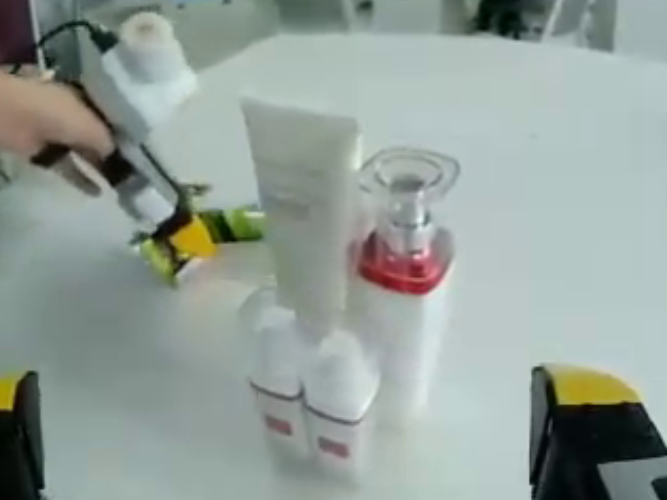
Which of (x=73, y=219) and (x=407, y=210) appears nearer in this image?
(x=407, y=210)

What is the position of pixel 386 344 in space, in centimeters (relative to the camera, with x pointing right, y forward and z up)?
(2.6, 21.2, -4.5)

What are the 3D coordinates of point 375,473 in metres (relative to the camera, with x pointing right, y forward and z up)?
(0.027, 0.240, -0.131)

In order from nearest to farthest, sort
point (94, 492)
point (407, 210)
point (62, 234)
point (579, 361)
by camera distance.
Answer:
point (407, 210) < point (94, 492) < point (579, 361) < point (62, 234)

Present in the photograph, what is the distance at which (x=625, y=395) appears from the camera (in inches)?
3.38

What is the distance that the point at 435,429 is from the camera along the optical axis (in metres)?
0.260

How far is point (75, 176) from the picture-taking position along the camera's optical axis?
1.036 feet

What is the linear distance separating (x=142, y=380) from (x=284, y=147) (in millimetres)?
213

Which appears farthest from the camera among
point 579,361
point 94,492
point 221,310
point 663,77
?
point 663,77

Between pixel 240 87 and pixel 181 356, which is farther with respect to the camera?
pixel 240 87

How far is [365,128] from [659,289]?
1.428 ft

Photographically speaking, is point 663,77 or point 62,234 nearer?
point 62,234

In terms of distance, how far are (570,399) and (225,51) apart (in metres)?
2.912

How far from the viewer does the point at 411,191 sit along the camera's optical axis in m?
0.172

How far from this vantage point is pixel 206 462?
247 mm

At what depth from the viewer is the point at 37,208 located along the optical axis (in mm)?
504

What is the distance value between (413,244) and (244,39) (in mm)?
2688

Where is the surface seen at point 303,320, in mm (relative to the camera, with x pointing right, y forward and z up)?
(-12, 181, -29)

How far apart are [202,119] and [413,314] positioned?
60.8 cm

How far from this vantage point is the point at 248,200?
48.2 cm

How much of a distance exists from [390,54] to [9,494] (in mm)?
1009

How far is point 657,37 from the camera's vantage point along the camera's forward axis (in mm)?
1957

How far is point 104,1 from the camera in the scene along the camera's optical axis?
3.016m
